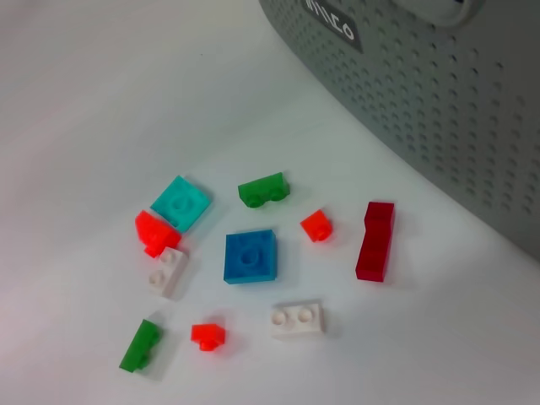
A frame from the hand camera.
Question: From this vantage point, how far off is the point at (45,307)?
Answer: 375 millimeters.

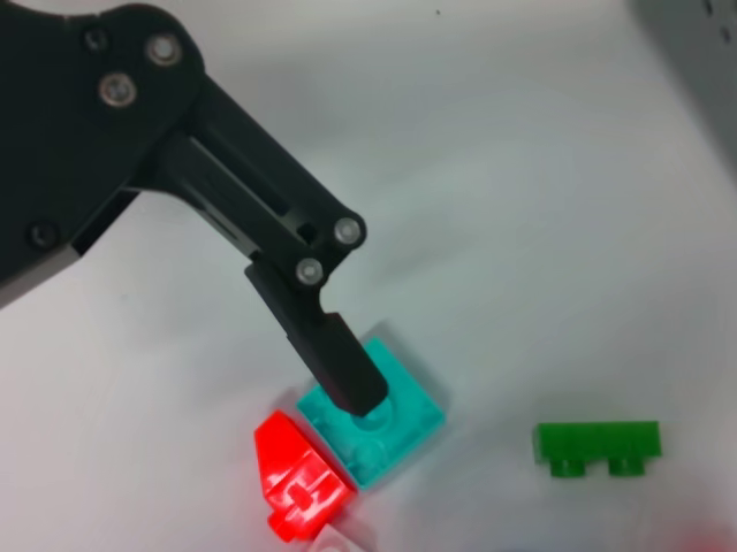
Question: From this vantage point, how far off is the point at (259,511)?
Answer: 204 millimeters.

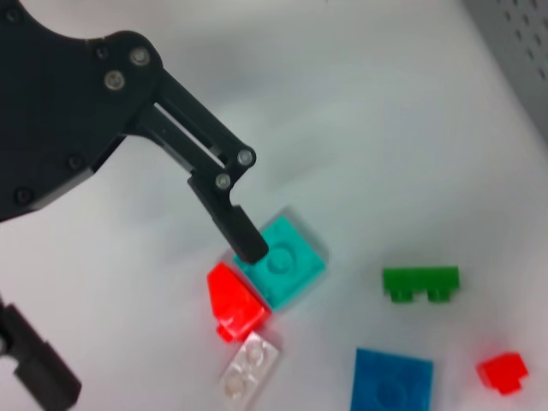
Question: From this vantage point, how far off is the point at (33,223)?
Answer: 272 millimeters.

